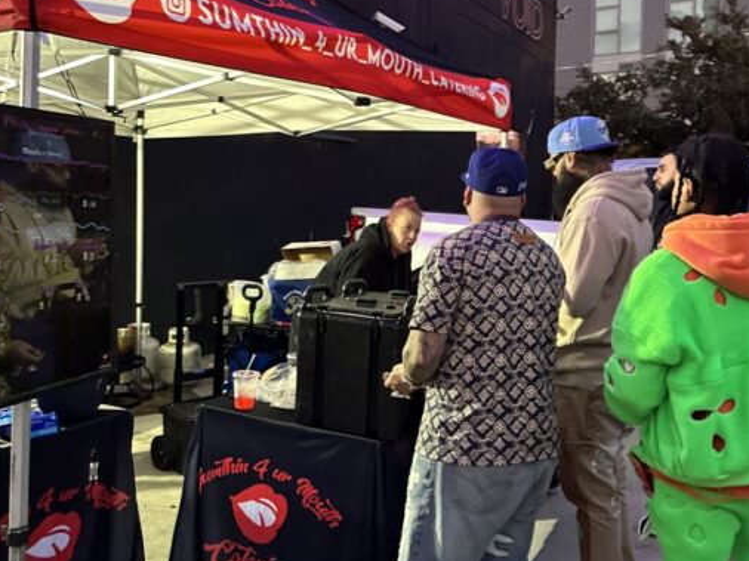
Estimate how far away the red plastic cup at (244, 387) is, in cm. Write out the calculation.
Edge pixels: (246, 369), (246, 411)
Real size ≈ 16.8 cm
Size in the image = 411 - 369 = 42 px
Focal length ≈ 800 px
Distance = focal length × real size / size in the image = 800 × 16.8 / 42 = 320.0 cm
